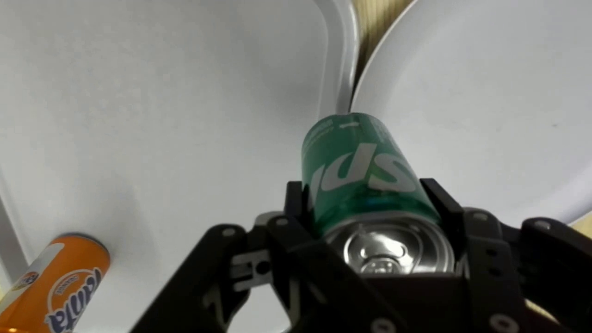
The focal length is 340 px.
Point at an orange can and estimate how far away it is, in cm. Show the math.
Pixel: (44, 303)
Endpoints: (28, 269), (81, 314)
Size in the image = √((81 - 28)² + (314 - 269)²) = 70 px
Actual size ≈ 5.6 cm
Distance from the camera = focal length × actual size / size in the image = 340 × 5.6 / 70 = 27.2 cm
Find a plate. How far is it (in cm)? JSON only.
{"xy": [475, 83], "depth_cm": 25.9}
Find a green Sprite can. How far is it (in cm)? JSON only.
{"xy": [373, 211], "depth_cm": 12.1}
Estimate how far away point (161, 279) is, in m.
0.349
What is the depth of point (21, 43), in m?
0.232
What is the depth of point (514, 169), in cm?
29.9
